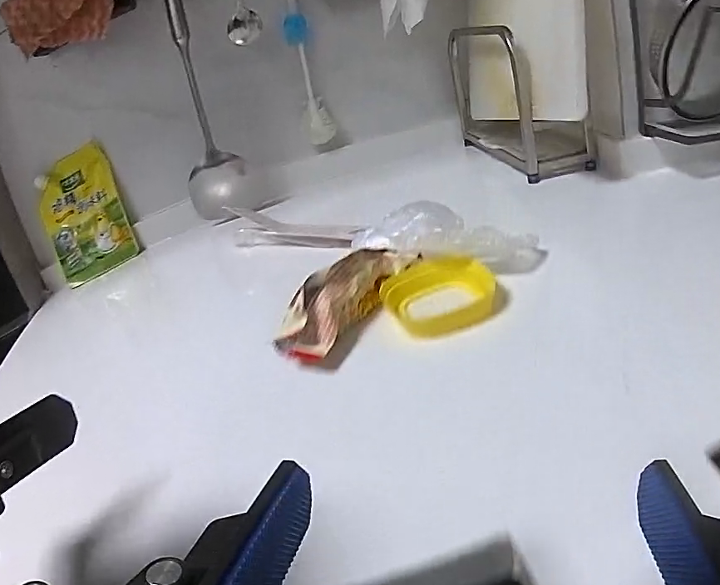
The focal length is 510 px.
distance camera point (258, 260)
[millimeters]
510

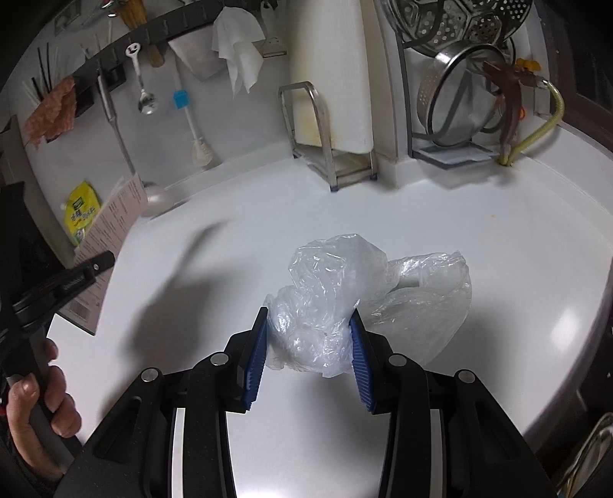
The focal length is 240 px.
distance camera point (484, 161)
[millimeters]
246

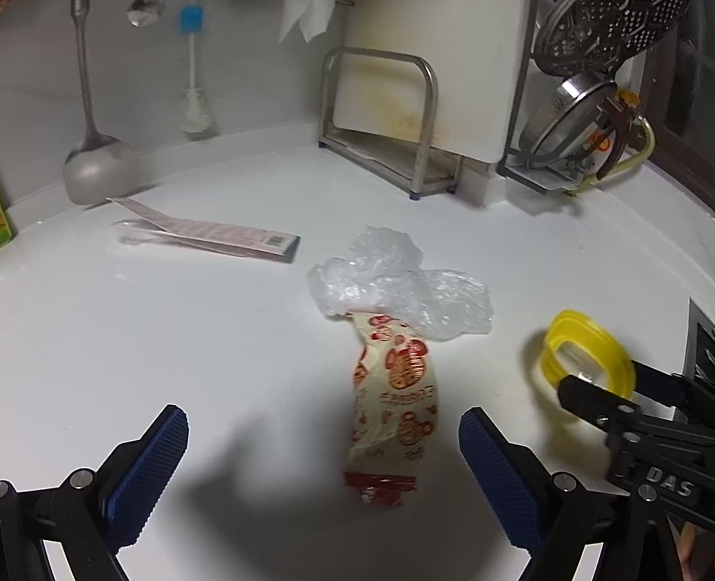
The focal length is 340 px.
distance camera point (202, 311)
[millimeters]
218

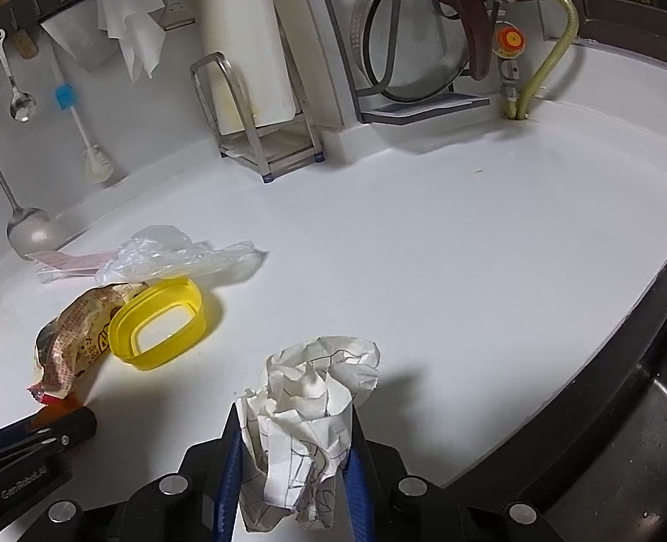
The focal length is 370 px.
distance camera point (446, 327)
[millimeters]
190

